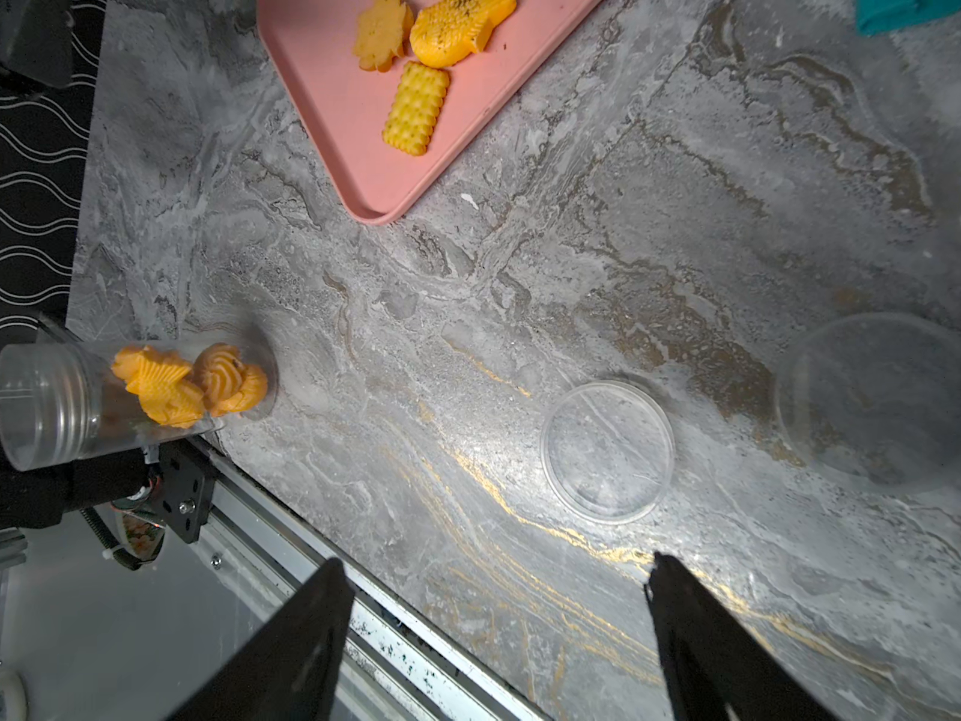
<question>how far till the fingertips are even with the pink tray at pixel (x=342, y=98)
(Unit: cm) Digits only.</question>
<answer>26.2</answer>
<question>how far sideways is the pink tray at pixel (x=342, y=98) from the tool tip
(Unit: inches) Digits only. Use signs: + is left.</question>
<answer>+4.5</answer>
